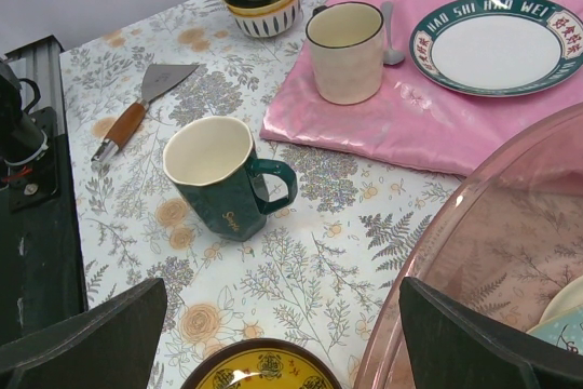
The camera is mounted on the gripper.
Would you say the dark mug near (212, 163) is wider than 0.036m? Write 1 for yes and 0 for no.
1
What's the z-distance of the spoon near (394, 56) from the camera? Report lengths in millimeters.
Close to 543mm.
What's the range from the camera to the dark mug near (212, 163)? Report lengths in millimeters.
Close to 395mm.
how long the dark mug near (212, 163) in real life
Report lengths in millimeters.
Roughly 114mm.
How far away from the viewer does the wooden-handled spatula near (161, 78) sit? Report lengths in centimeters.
Its depth is about 64.0cm.
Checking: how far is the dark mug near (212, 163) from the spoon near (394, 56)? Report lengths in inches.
They're about 11.9in apart.
